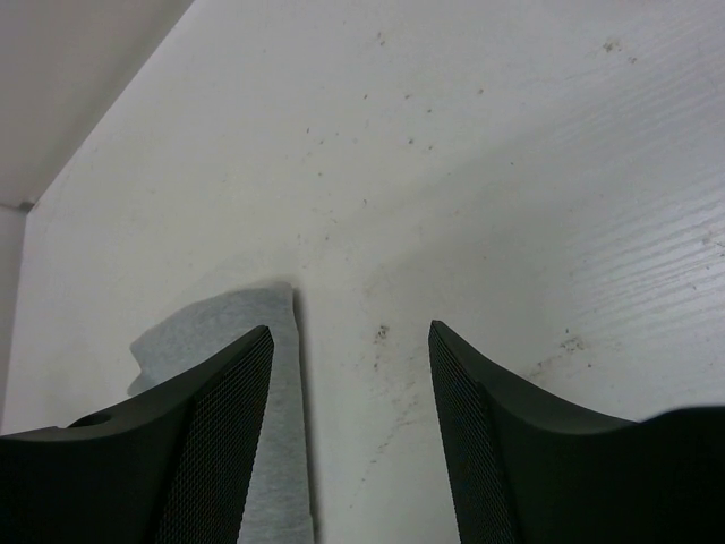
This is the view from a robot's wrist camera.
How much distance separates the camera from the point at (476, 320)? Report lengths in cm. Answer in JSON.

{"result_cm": 20.9}

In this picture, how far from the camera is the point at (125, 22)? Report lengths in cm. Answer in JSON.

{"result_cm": 52.5}

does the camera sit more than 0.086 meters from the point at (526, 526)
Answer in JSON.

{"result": false}

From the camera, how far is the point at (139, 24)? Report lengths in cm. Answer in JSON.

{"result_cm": 53.0}

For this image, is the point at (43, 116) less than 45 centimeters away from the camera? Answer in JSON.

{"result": false}

